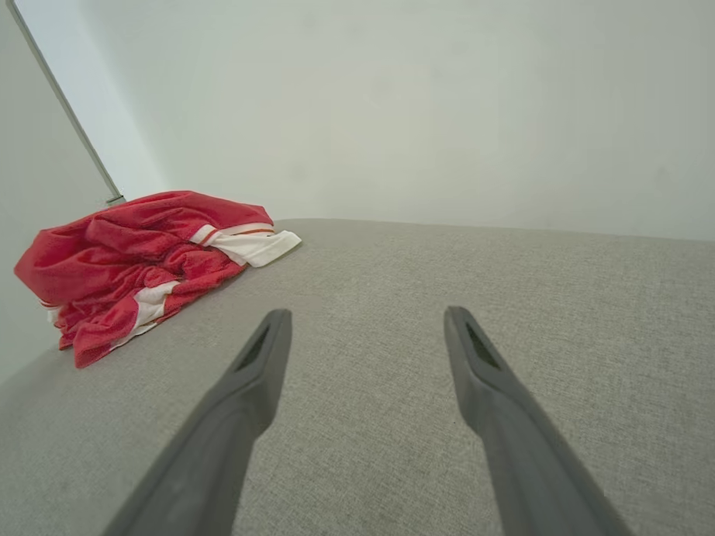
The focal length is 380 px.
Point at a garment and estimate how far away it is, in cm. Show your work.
Pixel: (140, 264)
Opposite edges: (126, 202), (186, 306)
Size in pixels = sqrt((186 - 126)^2 + (306 - 202)^2) = 120 px
Physical size ≈ 11.4 cm
Depth = focal length * physical size / size in pixels = 380 * 11.4 / 120 = 36.1 cm
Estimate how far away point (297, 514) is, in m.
0.179
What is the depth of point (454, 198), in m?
0.590
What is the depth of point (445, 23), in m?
0.472
